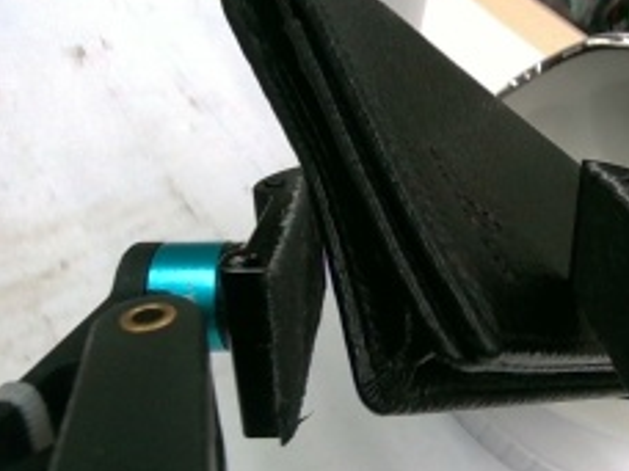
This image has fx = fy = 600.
(1) If I'm looking through this camera, how far away is the point at (426,213)?
Solution: ~9.9 centimetres
(2) Camera distance of the point at (271,125)?
Solution: ~31.8 centimetres
(3) between the point at (456,56) and the point at (451,265) which is further from camera
Solution: the point at (456,56)
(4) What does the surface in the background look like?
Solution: It is a whitish surface with some faint brownish marks and smudges.
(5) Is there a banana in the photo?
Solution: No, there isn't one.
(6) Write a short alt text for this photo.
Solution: Black leather-like folded item between gripper jaws
